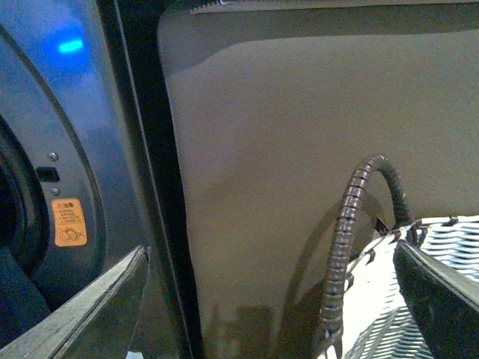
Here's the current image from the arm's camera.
Operator: Relative to the gripper, is the woven basket seen at x=418, y=284 on the left? (yes/no)
Robot: no
Operator: Where is the dark wrapped handle seen at x=343, y=232 left-right relative to the gripper fingers, and how far?
Robot: 4.9 cm right
Operator: I need the approach-axis distance from the fingertips to the dark wrapped handle seen at x=343, y=232.
Robot: 5.1 cm
